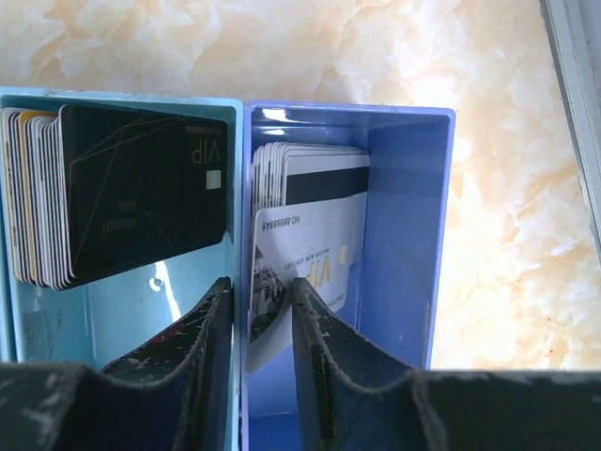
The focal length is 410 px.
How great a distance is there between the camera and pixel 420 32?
210mm

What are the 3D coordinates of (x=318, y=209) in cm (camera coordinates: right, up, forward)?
(0.7, 0.6, 16.5)

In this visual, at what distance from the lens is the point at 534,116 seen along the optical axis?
0.762ft

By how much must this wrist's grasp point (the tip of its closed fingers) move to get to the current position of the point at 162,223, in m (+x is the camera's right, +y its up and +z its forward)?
(-0.041, 0.022, 0.009)

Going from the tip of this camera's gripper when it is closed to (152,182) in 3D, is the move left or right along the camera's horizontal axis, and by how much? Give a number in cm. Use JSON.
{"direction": "left", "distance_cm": 4.2}

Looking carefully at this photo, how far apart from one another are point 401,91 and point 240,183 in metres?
0.124

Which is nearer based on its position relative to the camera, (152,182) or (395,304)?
(152,182)

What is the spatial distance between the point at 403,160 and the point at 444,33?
3.40 inches

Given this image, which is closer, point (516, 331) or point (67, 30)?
point (67, 30)

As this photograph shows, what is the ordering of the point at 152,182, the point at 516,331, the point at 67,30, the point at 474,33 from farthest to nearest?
the point at 516,331, the point at 474,33, the point at 67,30, the point at 152,182

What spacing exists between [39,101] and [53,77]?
2.93 inches

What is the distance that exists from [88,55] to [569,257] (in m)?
0.288

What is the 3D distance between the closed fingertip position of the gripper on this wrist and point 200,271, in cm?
6.7

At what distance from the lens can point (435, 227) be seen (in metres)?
0.158

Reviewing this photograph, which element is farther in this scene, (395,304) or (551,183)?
(551,183)

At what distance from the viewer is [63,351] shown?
16.4 cm

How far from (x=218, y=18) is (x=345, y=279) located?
138 millimetres

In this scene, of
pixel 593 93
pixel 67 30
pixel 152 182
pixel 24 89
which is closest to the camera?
pixel 24 89

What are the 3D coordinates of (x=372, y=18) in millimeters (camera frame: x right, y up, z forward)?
(35, 103, 203)

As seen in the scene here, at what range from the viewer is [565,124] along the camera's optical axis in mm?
237

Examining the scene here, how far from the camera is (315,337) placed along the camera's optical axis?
0.089m

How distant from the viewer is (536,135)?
0.235m

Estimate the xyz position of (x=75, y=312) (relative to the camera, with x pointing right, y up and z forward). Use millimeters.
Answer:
(-103, -40, 178)

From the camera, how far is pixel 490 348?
25.6cm

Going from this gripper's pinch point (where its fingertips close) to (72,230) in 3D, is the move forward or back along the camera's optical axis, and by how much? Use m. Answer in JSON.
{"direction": "back", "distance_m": 0.026}

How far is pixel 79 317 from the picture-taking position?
0.184m

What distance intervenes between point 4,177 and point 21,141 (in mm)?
12
